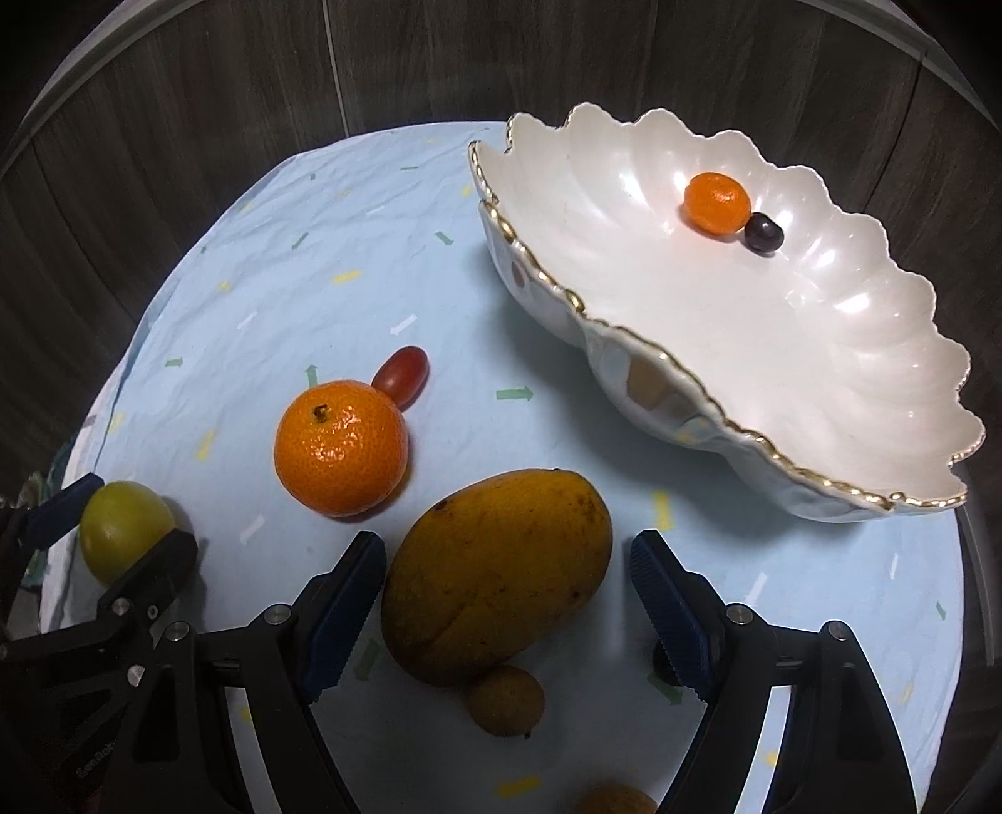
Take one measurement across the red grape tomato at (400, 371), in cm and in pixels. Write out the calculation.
Actual span ~ 1.8 cm
Opposite edges: (387, 359), (422, 390)
Span in the image = sqrt((422 - 387)**2 + (390 - 359)**2) = 47 px
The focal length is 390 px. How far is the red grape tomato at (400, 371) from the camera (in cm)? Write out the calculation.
Depth = focal length * actual span / span in the image = 390 * 1.8 / 47 = 14.9 cm
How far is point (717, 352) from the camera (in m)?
0.155
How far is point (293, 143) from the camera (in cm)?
30.6
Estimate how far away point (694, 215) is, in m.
0.197
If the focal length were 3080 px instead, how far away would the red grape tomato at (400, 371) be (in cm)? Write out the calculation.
Depth = focal length * actual span / span in the image = 3080 * 1.8 / 47 = 118.0 cm
